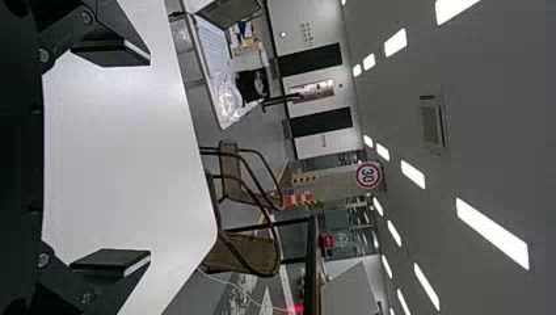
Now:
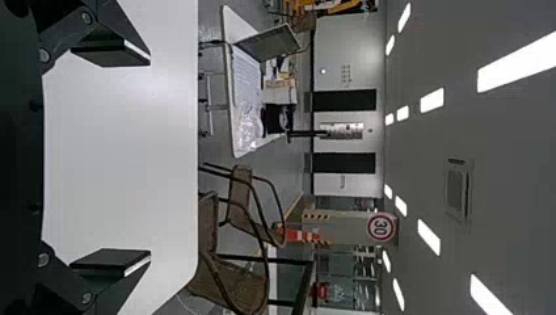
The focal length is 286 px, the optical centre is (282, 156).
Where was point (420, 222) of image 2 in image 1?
[403, 163]
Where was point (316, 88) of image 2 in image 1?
[279, 53]
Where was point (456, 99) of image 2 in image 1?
[419, 35]
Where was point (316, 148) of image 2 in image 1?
[291, 113]
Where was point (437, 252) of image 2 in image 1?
[423, 186]
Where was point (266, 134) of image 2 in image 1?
[245, 103]
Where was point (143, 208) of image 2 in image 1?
[159, 180]
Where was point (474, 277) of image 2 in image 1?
[458, 200]
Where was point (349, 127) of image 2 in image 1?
[319, 86]
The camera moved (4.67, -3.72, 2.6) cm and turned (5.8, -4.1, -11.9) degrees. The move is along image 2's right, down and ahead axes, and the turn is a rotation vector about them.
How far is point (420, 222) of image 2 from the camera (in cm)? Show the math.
Same point in image 1: (403, 163)
Lens distortion: small
With the camera's turn undone = (403, 163) rotated by (-5.8, 4.1, 11.9) degrees = (422, 221)
Disparity in x = 422 − 420 = 2 px, too small to triangulate
Depth by eye ≈ 551.8 cm
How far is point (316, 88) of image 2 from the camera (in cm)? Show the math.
Same point in image 1: (279, 53)
Lens distortion: small
With the camera's turn undone = (279, 53) rotated by (-5.8, 4.1, 11.9) degrees = (317, 88)
Disparity in x = 317 − 316 = 1 px, too small to triangulate
Depth by eye ≈ 1032.6 cm
